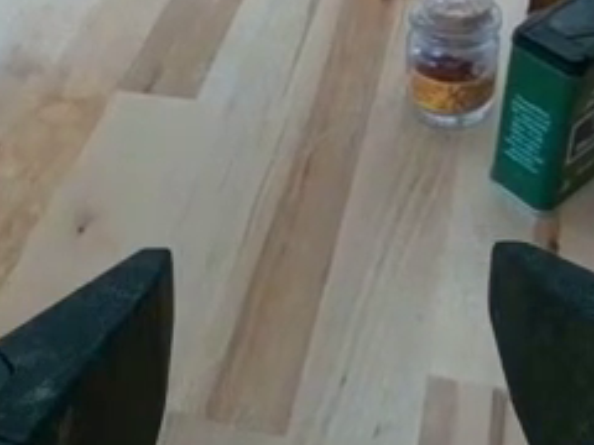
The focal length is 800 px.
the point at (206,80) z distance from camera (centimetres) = 40.8
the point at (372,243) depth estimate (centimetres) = 33.6
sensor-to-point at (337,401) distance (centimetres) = 29.3
